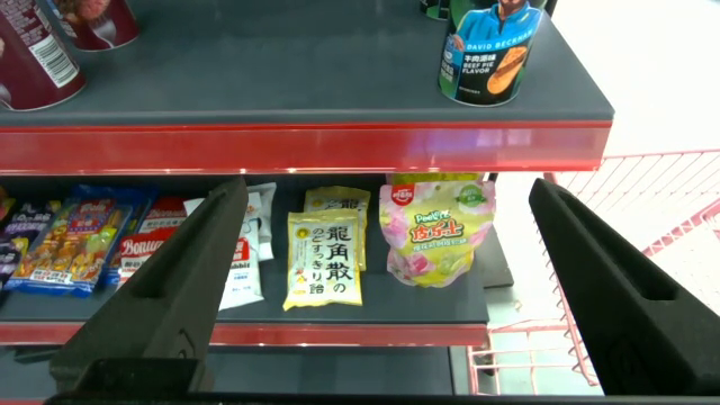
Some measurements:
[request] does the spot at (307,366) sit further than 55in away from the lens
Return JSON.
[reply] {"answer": false}
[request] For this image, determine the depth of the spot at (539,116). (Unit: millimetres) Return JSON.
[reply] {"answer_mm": 292}
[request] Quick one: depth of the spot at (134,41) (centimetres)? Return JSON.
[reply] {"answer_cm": 38.3}
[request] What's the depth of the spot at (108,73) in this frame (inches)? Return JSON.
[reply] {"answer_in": 13.7}
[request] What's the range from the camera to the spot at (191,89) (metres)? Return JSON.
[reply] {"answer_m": 0.325}
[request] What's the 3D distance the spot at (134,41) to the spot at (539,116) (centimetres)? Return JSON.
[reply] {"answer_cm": 40.7}
